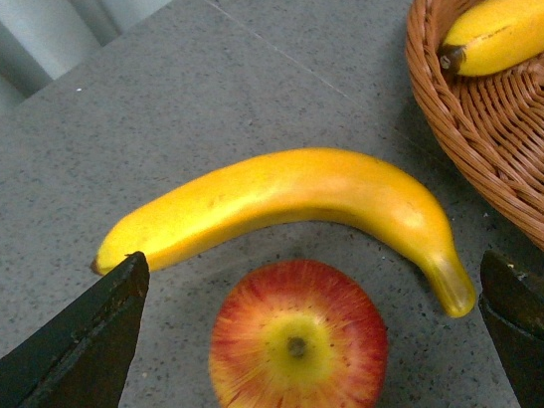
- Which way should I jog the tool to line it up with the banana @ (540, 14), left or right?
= right
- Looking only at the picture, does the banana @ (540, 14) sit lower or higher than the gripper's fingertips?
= higher
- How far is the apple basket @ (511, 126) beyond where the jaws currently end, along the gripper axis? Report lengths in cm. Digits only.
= 13.0
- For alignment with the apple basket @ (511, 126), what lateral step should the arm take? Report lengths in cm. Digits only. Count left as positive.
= -12.8
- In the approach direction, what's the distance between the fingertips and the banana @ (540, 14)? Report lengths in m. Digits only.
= 0.148
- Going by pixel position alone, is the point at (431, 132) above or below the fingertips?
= above
